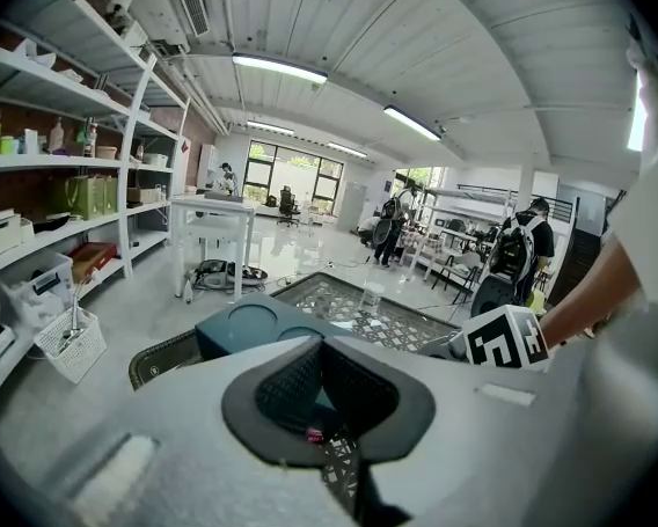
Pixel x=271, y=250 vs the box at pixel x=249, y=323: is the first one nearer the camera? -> no
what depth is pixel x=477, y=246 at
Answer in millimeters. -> approx. 2647 mm
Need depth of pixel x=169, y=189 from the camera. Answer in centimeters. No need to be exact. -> approx. 160 cm
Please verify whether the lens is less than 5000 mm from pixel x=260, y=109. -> yes
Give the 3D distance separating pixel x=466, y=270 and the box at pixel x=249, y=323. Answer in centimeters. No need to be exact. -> approx. 292 cm
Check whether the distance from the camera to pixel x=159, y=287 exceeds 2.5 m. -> no
